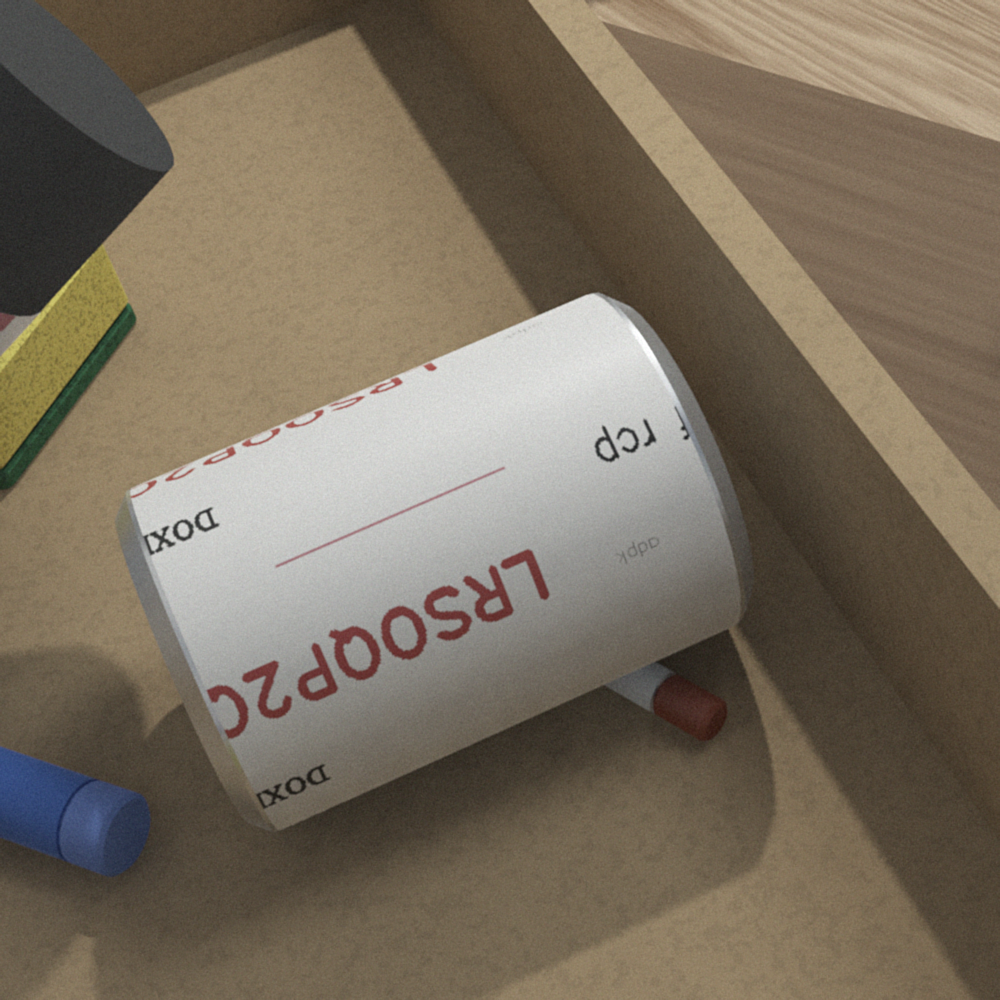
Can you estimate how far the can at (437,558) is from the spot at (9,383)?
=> approx. 161 millimeters
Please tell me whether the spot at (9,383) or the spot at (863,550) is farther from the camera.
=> the spot at (9,383)
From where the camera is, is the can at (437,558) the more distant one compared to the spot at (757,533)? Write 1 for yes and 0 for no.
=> 0
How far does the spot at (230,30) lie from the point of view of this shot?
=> approx. 560 millimeters
